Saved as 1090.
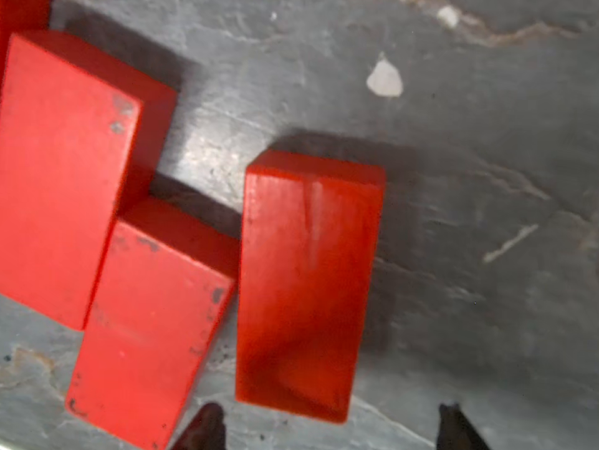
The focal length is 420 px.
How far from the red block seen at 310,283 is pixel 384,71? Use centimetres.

4.5 centimetres

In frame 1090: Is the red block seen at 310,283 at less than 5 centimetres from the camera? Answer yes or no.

no

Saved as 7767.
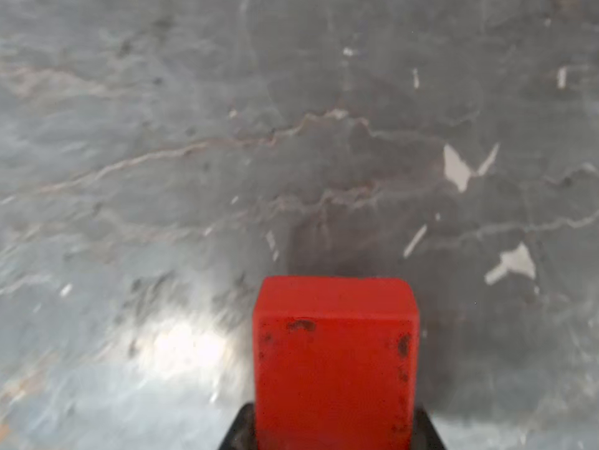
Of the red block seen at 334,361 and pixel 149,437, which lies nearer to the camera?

the red block seen at 334,361

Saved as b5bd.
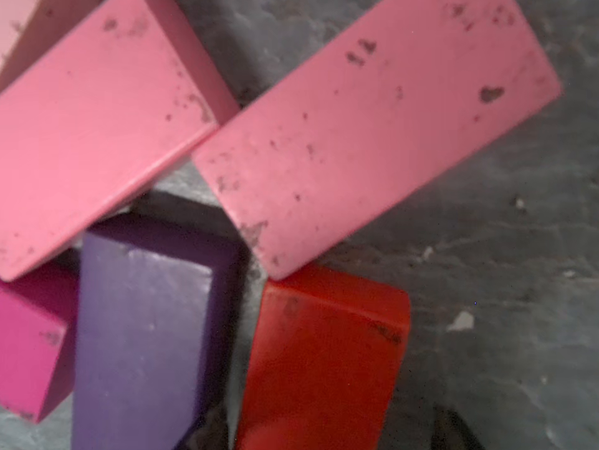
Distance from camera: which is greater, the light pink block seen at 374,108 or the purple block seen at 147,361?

the purple block

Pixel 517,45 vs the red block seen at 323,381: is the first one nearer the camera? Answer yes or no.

yes

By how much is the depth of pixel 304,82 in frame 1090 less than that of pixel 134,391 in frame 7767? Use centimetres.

2.4 centimetres

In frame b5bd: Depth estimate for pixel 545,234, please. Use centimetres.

8.5 centimetres

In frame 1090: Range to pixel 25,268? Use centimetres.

10.8 centimetres

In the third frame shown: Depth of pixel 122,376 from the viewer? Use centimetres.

9.7 centimetres

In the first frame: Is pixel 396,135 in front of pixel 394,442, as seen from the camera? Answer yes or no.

yes

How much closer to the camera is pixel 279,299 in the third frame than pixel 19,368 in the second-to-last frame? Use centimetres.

3.0 centimetres

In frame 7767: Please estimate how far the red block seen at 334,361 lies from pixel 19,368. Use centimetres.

8.4 centimetres

